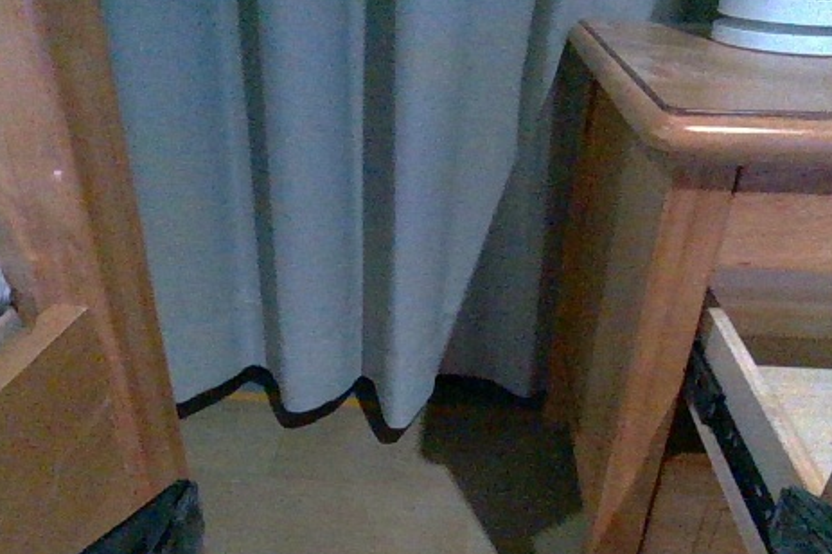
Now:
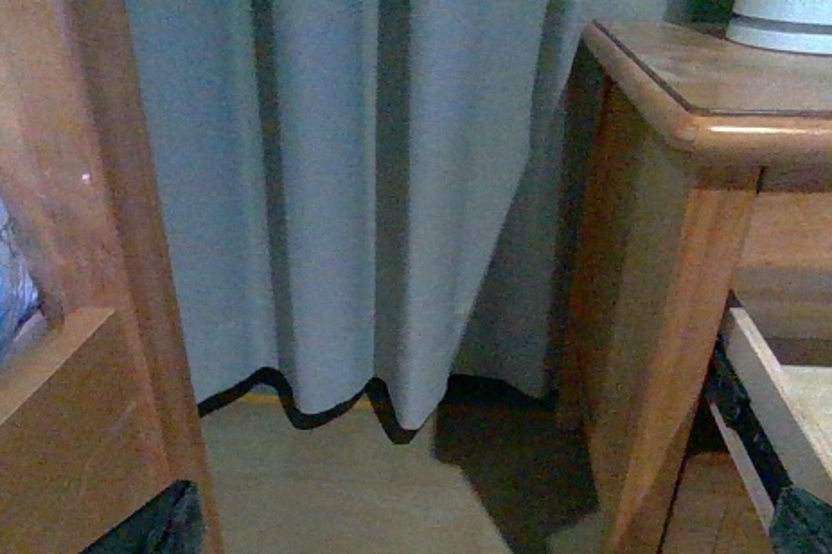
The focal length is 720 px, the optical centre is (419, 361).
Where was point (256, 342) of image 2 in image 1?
[243, 340]
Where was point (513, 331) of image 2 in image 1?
[501, 331]
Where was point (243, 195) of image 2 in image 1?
[230, 193]
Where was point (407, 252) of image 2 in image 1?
[393, 251]
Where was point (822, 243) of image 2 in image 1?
[798, 243]
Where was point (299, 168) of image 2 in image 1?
[285, 166]
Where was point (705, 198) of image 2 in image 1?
[681, 198]
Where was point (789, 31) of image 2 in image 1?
[772, 32]
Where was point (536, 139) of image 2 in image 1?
[523, 138]
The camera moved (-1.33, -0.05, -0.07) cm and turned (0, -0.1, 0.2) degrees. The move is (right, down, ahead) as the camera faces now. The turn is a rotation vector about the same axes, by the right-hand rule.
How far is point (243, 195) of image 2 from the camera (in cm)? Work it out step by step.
Match in image 1: (230, 193)
Lens distortion: small
Without the rotation = (230, 193) rotated by (0, 0.1, -0.2) degrees = (231, 194)
Parallax in x = 231 - 243 = -12 px
Pixels from centre = 231 - 419 = -188 px
Depth = (focal length * move right - pixels from centre * move ahead) / parallax = (720 * (-1.33) - (-188) * (-0.07)) / (-12) = (-957.6 - 13.16) / (-12) = -970.76 / (-12) = 80.9 cm
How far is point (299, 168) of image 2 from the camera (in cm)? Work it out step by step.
Match in image 1: (285, 166)
Lens distortion: small
Without the rotation = (285, 166) rotated by (0, 0.1, -0.2) degrees = (286, 167)
Parallax in x = 286 - 299 = -13 px
Pixels from centre = 286 - 419 = -133 px
Depth = (focal length * move right - pixels from centre * move ahead) / parallax = (720 * (-1.33) - (-133) * (-0.07)) / (-13) = (-957.6 - 9.31) / (-13) = -966.91 / (-13) = 74.4 cm
